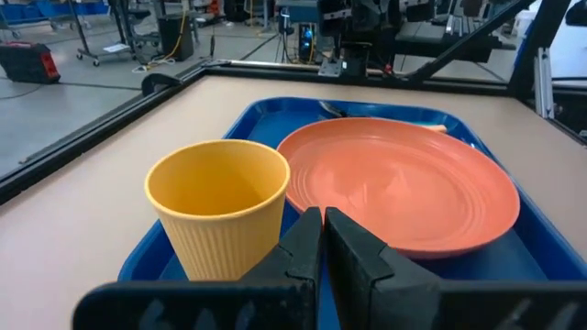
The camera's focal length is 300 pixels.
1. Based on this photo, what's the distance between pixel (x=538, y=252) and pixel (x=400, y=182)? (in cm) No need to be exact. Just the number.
14
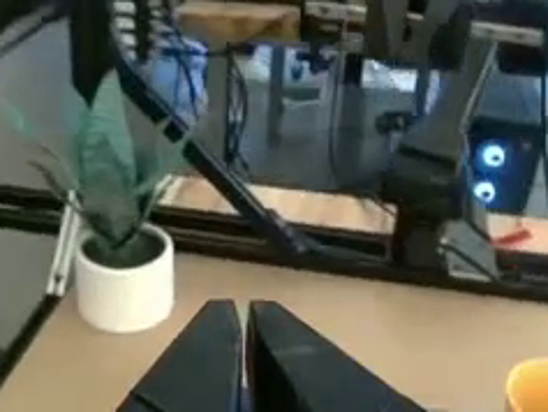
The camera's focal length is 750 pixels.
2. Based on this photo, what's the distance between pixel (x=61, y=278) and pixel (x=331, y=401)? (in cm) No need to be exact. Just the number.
93
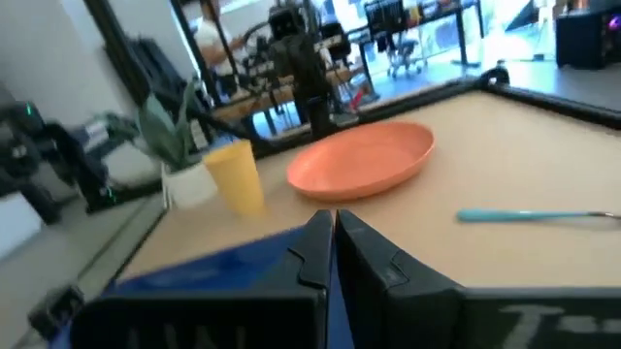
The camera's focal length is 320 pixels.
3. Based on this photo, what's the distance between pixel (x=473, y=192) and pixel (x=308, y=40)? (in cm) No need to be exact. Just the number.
35
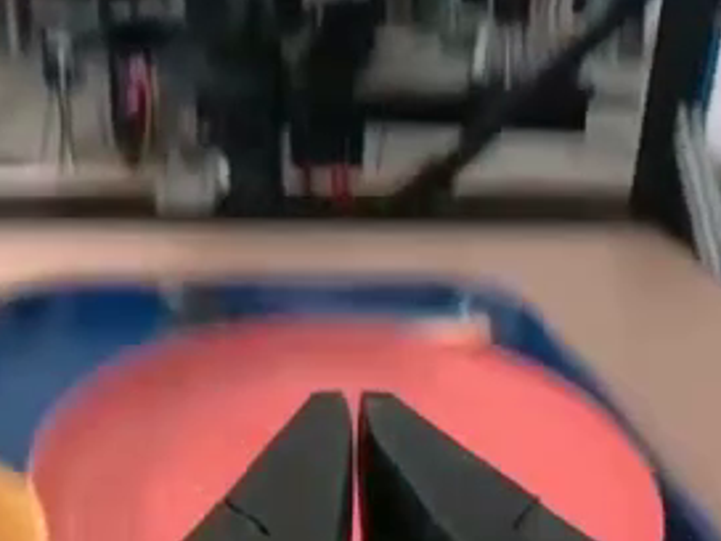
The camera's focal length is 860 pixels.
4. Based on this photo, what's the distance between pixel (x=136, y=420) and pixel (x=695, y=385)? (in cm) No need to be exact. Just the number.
35
